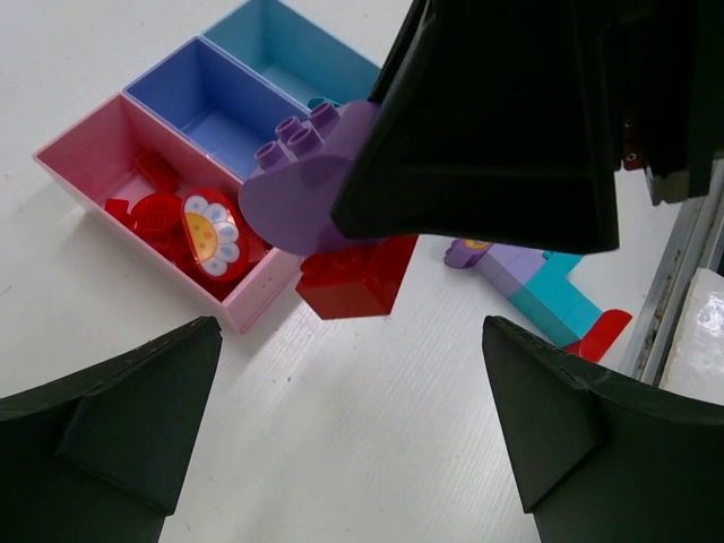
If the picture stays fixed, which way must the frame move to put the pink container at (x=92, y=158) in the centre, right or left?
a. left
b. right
a

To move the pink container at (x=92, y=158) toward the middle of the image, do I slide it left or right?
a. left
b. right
b

